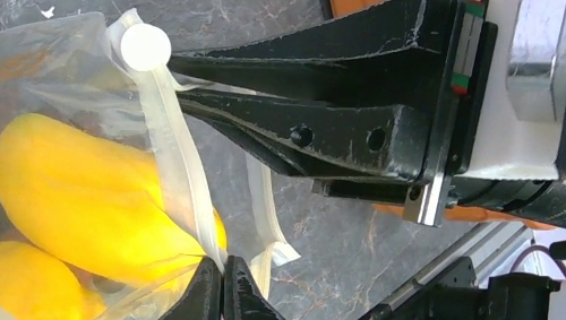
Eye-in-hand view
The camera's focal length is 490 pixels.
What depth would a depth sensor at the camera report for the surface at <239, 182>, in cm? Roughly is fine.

44 cm.

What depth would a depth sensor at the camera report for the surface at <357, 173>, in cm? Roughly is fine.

18 cm.

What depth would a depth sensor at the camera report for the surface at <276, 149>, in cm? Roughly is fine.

21 cm.

